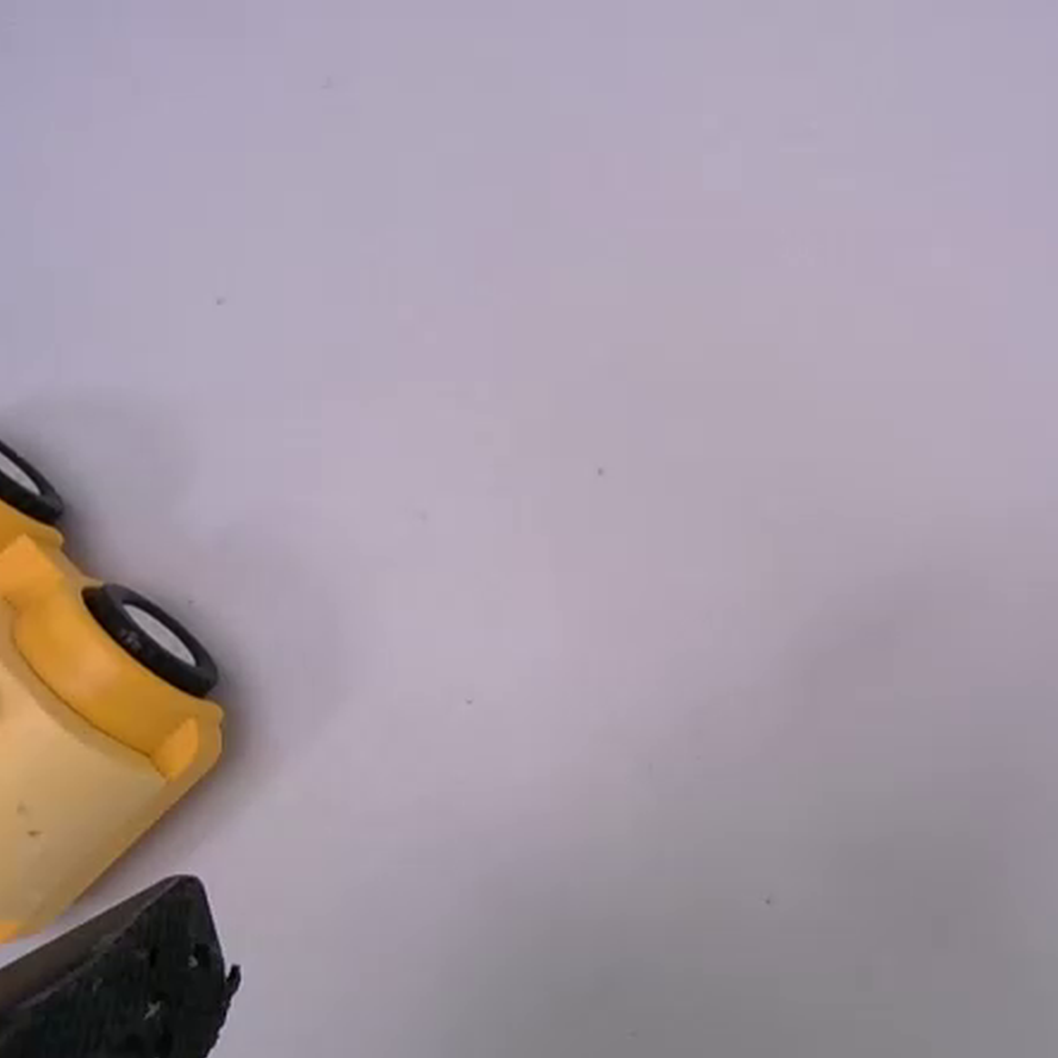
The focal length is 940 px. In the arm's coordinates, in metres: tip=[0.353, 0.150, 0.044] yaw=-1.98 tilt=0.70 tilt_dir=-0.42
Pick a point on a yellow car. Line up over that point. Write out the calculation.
Yellow car: pixel (22, 773)
Where the gripper would land: (675, 875)
Gap right in the picture ≈ -0.099 m
Gap up in the picture ≈ 0.018 m
Picture right, in the arm's axes = (cos(yaw), sin(yaw)) = (cos(-1.98), sin(-1.98)) = (-0.398, -0.917)
Picture up, in the arm's axes = (-sin(yaw), cos(yaw)) = (0.917, -0.398)
Move = gap right × picture right + gap up × picture up = -0.099 × (-0.398, -0.917) + 0.018 × (0.917, -0.398) = (0.056, 0.084) m
New position = tip + move = (0.353, 0.150) + (0.056, 0.084) = (0.409, 0.234) m
Distance to move = √(0.056² + 0.084²) = 0.101 m
Lined up to begin with (within 0.02 m)? 0.101 ≥ 0.02, so no
